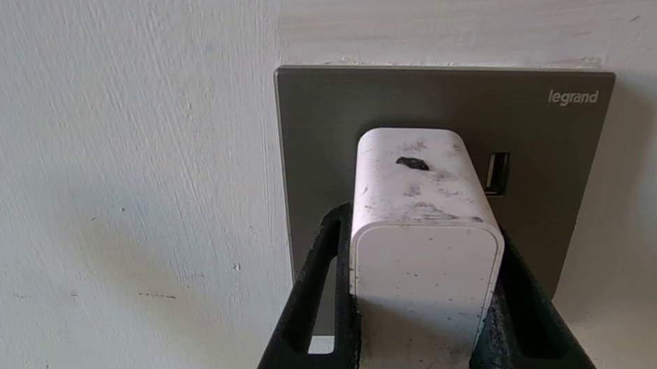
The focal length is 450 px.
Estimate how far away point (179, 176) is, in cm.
13.8
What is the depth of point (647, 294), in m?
0.16
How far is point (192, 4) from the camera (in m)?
0.12
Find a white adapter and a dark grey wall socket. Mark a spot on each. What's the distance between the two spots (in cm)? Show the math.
White adapter: pixel (425, 234), depth ≈ 8.7 cm
Dark grey wall socket: pixel (524, 114), depth ≈ 12.1 cm
Difference across the image ≈ 4.5 cm
Depth difference = 12.1 − 8.7 = 3.4 cm
Straight-line distance = √(difference across the image² + depth difference²) = √(4.5² + 3.4²) = 5.6 cm
